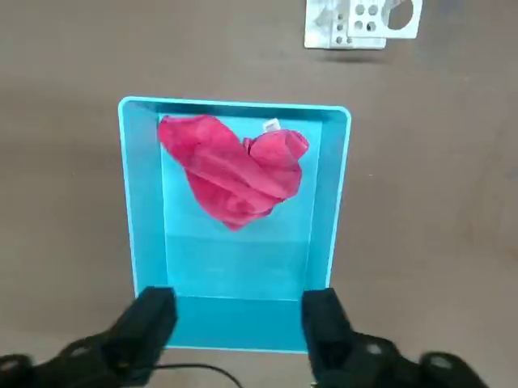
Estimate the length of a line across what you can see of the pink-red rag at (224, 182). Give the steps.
Real span ≈ 11.8 cm
Opposite edges: (218, 219), (233, 133)
Span in the image = √((233 - 218)² + (219 - 133)²) = 87 px
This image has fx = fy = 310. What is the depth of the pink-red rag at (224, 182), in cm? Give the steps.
Depth = focal length · real span / span in the image = 310 · 11.8 / 87 = 42.0 cm
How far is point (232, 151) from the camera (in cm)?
40.2
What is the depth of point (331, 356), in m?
0.096
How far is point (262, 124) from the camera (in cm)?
42.3
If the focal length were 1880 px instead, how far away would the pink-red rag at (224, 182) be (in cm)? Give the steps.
Depth = focal length · real span / span in the image = 1880 · 11.8 / 87 = 255.0 cm
